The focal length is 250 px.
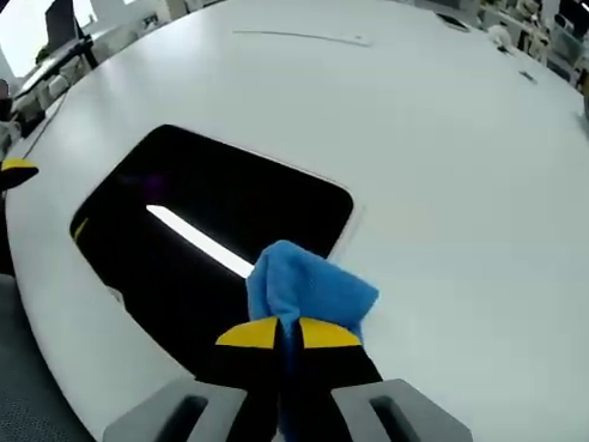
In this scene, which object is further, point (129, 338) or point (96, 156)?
point (96, 156)

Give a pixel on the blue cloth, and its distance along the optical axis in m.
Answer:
[308,289], 0.119 m

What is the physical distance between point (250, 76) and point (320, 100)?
0.112m

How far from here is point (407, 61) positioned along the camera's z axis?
0.302 metres

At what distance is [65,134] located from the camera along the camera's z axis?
0.946 feet

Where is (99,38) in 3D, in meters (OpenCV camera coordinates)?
(-1.667, -1.571, 1.257)

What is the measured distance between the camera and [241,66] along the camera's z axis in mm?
309

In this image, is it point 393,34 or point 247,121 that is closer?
point 247,121

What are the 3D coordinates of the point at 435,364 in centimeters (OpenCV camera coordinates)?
(8.6, 8.8, 11.8)

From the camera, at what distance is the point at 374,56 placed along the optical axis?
0.307 m

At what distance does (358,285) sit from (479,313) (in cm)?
10.2

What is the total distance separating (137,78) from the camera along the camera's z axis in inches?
13.76

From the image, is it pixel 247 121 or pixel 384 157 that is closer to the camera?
pixel 384 157

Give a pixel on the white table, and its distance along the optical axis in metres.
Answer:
(453, 153), 0.200 metres

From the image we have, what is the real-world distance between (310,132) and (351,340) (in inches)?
7.22

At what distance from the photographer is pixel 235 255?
158 millimetres

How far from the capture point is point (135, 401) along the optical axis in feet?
0.362

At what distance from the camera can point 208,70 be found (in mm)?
314

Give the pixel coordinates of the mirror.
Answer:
(202,221)

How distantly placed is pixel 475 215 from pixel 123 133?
38.7cm
